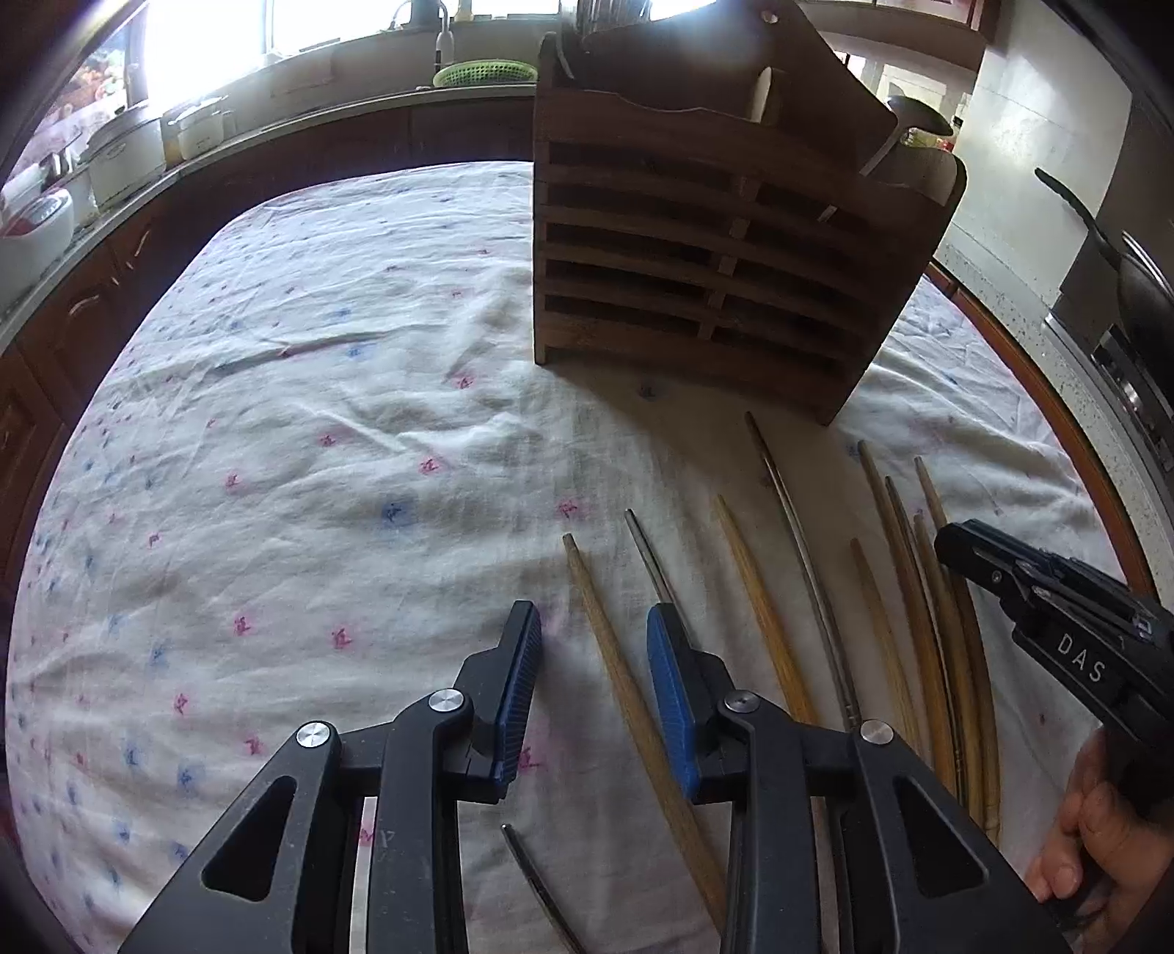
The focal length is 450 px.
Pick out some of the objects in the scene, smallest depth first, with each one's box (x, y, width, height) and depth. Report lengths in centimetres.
- wooden chopstick: [562, 534, 164, 399]; 8.8 cm
- wooden chopstick: [850, 538, 74, 220]; 11.3 cm
- metal chopstick: [745, 411, 117, 318]; 11.8 cm
- wooden chopstick: [714, 495, 105, 229]; 11.9 cm
- wooden chopstick: [858, 440, 100, 355]; 12.0 cm
- wooden chopstick: [884, 476, 81, 322]; 12.7 cm
- brown wooden utensil holder: [534, 34, 431, 389]; 13.4 cm
- metal chopstick: [624, 509, 53, 95]; 13.4 cm

